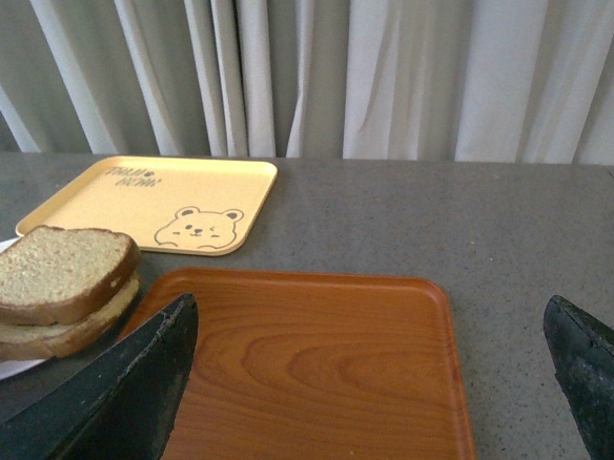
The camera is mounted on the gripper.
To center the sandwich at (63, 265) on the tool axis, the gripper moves 25.4 centimeters to the left and 15.7 centimeters down.
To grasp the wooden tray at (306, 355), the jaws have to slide left.
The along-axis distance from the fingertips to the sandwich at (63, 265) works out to 22.2 centimeters.
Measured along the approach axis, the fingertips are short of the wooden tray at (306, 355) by 18.5 centimeters.
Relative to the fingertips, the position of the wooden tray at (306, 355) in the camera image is lower.
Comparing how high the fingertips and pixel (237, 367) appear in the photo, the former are higher.
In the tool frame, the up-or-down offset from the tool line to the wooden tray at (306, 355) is 22.9 centimeters down.
